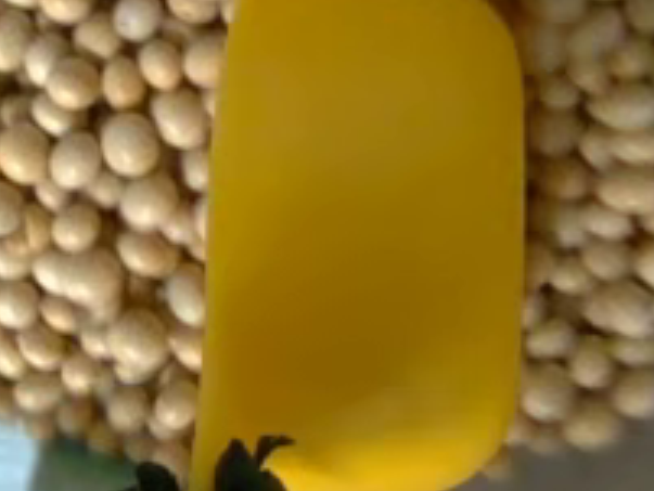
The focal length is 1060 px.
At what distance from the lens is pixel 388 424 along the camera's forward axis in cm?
11.6

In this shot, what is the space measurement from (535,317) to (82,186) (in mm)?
62

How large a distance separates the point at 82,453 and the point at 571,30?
3.35 inches

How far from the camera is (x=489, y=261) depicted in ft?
0.39

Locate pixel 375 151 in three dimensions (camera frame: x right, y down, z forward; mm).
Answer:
(5, -10, 117)

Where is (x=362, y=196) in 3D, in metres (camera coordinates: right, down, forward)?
(0.003, -0.005, 0.116)

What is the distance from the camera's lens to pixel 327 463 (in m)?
0.11

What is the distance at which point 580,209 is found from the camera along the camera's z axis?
0.14 m

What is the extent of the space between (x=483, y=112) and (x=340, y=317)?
1.10 inches

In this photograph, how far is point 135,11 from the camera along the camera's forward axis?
125mm

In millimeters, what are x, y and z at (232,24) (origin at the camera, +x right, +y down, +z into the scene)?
(-11, -25, 118)

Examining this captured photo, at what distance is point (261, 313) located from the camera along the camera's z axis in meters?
0.11

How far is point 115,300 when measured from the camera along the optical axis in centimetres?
13.7

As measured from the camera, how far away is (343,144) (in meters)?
0.12

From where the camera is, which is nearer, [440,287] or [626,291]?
[440,287]

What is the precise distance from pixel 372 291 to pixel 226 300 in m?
0.02

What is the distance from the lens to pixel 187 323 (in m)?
0.14

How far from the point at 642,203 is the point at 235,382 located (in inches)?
2.35

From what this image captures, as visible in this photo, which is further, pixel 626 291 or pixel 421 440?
pixel 626 291

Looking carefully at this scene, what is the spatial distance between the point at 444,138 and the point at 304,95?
0.02m
